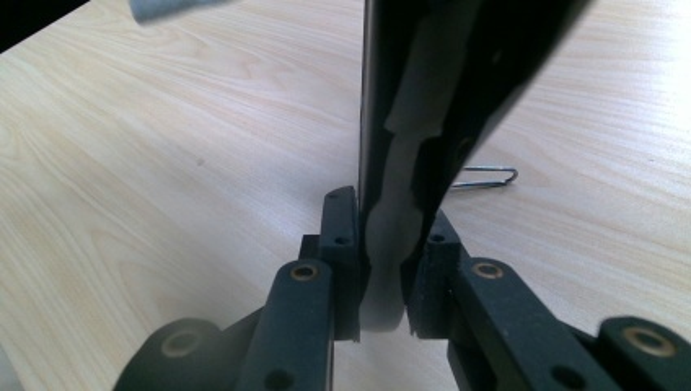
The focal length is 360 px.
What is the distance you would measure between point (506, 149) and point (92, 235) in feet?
0.889

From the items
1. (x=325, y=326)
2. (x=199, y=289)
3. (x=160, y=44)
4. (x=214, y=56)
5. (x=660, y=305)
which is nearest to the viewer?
(x=325, y=326)

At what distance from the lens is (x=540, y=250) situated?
172mm

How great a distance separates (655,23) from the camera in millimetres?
246

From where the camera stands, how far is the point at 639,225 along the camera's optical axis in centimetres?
16.9

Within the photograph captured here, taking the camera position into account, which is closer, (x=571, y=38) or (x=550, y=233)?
(x=550, y=233)

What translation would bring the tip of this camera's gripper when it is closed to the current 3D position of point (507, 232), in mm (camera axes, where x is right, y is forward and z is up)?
(74, 68, -12)

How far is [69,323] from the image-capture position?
199mm

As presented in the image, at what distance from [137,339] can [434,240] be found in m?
0.180

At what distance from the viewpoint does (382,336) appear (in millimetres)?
162

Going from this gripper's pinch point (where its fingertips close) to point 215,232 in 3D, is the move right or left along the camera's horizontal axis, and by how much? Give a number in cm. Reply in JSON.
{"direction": "left", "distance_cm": 8.7}

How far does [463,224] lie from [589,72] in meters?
0.145

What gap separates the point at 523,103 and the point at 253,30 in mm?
262

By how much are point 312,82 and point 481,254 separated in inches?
7.33

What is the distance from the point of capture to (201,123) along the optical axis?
0.921 ft

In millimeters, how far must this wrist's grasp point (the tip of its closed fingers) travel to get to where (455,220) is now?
93

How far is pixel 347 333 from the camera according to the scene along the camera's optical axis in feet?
0.267

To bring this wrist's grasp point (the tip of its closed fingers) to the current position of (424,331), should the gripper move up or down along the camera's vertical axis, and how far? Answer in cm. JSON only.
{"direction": "down", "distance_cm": 2.5}

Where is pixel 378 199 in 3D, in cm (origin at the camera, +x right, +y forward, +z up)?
(0.6, 6.5, -0.1)

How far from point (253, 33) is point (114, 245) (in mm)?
233

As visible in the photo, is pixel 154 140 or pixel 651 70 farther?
pixel 154 140

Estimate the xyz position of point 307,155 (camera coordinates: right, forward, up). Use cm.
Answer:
(-2.5, 23.7, 2.6)

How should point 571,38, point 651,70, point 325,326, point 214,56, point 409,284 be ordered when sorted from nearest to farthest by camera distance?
point 325,326
point 409,284
point 651,70
point 571,38
point 214,56

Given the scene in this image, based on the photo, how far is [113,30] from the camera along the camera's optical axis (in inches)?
16.53

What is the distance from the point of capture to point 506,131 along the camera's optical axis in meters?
0.218

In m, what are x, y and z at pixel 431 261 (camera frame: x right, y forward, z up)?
(0.019, 0.076, -0.014)
